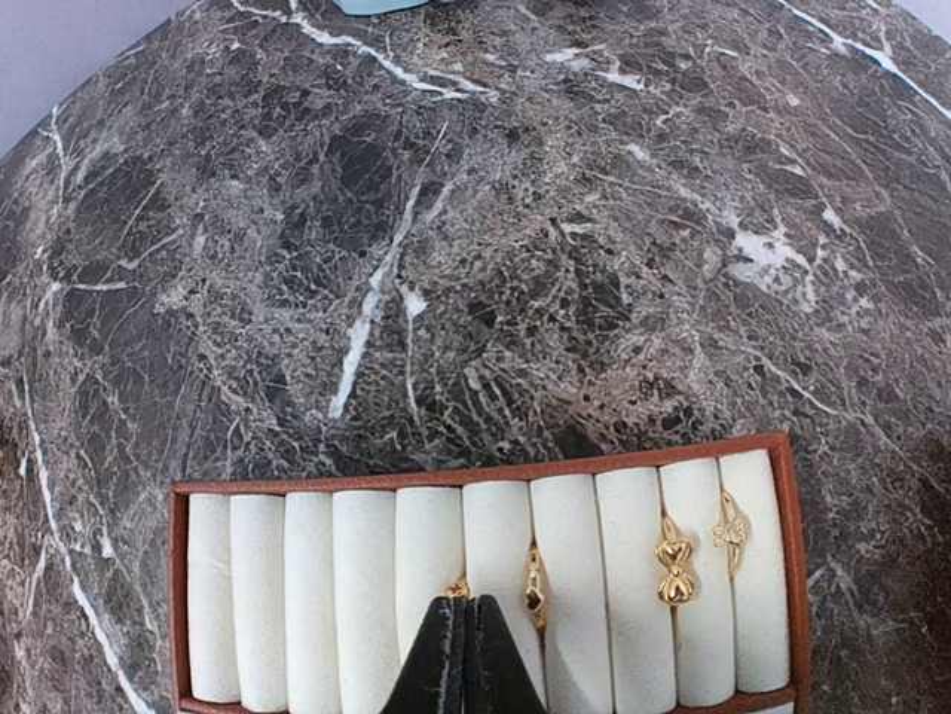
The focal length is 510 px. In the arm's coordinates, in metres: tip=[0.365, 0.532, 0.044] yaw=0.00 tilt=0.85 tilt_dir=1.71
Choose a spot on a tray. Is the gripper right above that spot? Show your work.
Tray: pixel (476, 476)
Going straight down, the gripper lands at: (480, 604)
Error right in the image ≈ 0.003 m
Error up in the image ≈ 0.030 m
Image right, in the arm's axes = (cos(yaw), sin(yaw)) = (cos(0.00), sin(0.00)) = (1.000, 0.000)
Image up, in the arm's axes = (-sin(yaw), cos(yaw)) = (0.000, 1.000)
Move = error right × image right + error up × image up = 0.003 × (1.000, 0.000) + 0.030 × (0.000, 1.000) = (0.003, 0.030) m
Goal = tip + move = (0.365, 0.532) + (0.003, 0.030) = (0.368, 0.562) m
Distance to move = √(0.003² + 0.030²) = 0.030 m
Lined up (within 0.02 m)? 0.030 ≥ 0.02, so no
